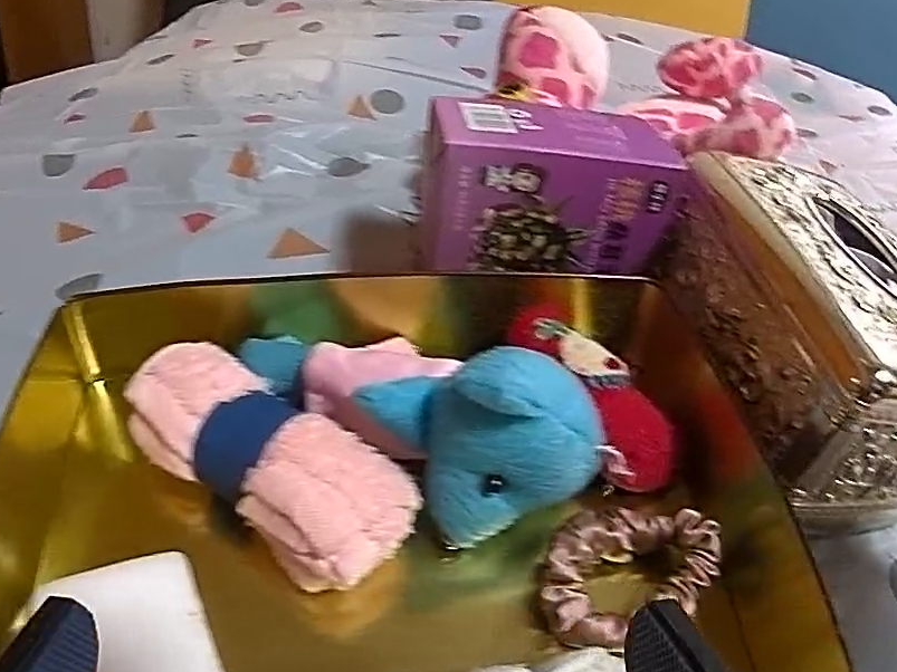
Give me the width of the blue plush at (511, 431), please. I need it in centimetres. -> 6.0 centimetres.
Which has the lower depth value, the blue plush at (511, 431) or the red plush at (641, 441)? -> The blue plush.
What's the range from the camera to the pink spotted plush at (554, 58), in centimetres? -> 35.4 centimetres.
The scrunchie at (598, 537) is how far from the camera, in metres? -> 0.239 metres.
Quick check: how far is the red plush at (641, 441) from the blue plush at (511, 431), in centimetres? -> 7.4 centimetres.
